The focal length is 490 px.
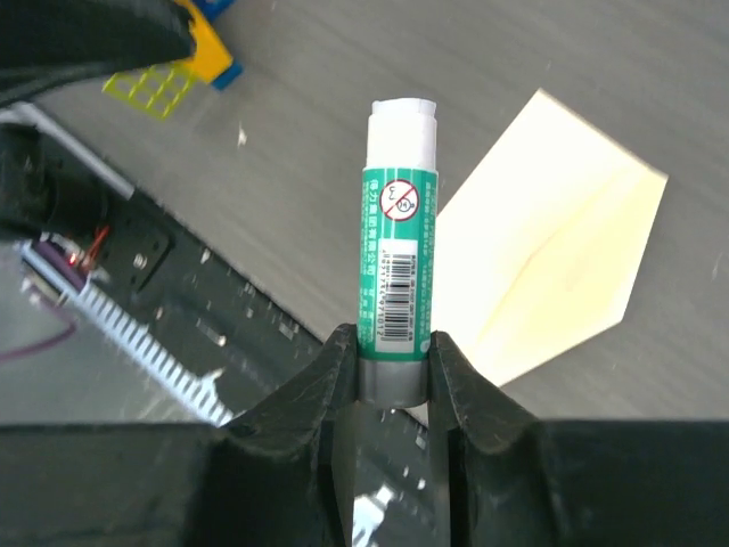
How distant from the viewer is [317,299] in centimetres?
44.7

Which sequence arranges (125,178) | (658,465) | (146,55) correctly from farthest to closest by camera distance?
(125,178)
(146,55)
(658,465)

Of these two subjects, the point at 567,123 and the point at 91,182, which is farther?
the point at 91,182

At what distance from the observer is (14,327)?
0.533m

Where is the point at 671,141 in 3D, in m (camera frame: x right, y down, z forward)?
(0.244, -0.105, 0.371)

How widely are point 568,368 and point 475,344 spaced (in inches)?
3.05

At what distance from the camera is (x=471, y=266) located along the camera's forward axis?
0.409 metres

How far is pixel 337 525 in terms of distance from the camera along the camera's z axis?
93 mm

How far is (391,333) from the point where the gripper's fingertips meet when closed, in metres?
0.031

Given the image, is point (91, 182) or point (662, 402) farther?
point (91, 182)

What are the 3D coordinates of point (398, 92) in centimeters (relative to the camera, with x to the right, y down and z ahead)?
(3.1, -15.9, 43.5)

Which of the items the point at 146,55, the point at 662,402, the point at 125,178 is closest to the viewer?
the point at 146,55

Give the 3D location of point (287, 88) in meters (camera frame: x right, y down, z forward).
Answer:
(-0.070, -0.171, 0.464)

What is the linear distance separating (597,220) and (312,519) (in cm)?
37.6

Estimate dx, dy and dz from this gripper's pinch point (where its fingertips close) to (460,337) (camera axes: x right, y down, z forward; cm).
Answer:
(7.2, 3.4, 25.9)

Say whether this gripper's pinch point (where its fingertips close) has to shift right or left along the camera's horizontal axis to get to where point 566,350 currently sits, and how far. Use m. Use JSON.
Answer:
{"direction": "right", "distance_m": 0.155}

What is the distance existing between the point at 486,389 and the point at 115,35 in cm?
9.4

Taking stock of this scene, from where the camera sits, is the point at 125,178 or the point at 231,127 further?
the point at 125,178

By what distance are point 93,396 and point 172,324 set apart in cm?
11.3

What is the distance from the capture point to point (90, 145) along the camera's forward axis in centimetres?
52.1

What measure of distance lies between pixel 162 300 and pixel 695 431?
502mm

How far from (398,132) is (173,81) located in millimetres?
391

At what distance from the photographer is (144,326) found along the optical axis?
49.0cm

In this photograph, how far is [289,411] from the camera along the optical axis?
83mm

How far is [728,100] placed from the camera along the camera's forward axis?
1.184ft

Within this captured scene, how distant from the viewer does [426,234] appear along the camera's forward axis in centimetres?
12.0

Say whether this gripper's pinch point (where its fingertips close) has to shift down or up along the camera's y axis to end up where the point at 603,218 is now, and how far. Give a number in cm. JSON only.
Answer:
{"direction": "up", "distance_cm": 6.5}
